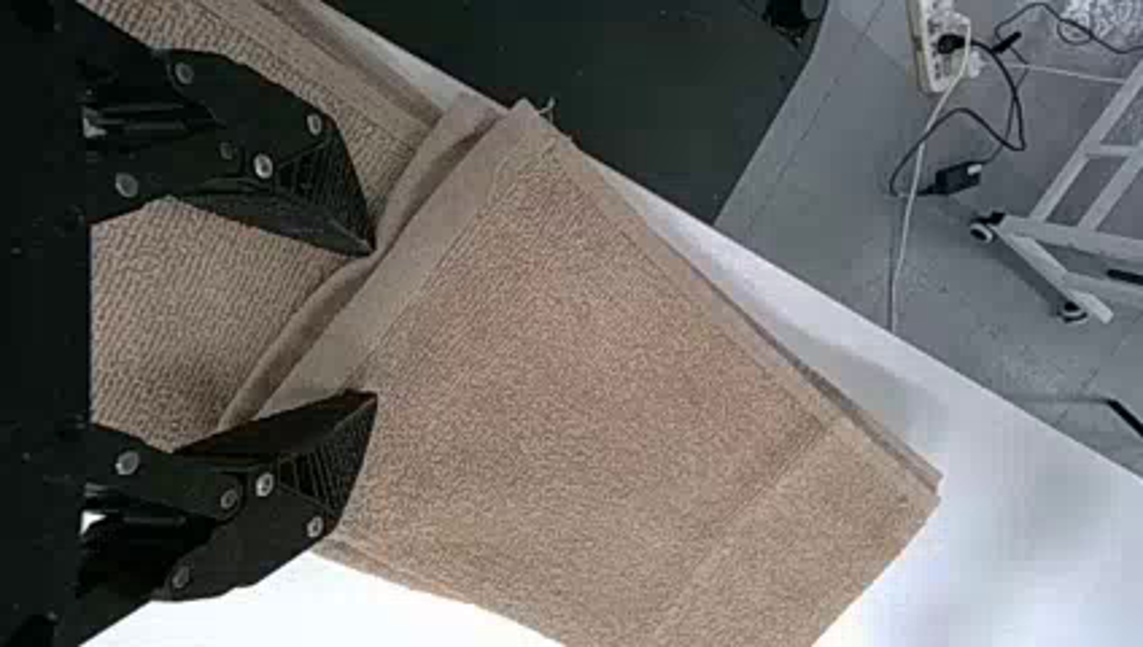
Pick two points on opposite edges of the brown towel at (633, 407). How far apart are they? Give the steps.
Physical span ≈ 16.2 cm
Opposite edges: (463, 597), (726, 305)
Apparent span = √((726 − 463)² + (597 − 305)²) = 393 px
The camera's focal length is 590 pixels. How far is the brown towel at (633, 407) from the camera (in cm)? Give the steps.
Distance from the camera = focal length × physical span / apparent span = 590 × 16.2 / 393 = 24.3 cm
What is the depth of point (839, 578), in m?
0.31
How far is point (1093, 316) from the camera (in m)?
1.44
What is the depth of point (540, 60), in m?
0.64
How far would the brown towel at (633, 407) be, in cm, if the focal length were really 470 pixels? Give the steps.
Distance from the camera = focal length × physical span / apparent span = 470 × 16.2 / 393 = 19.4 cm
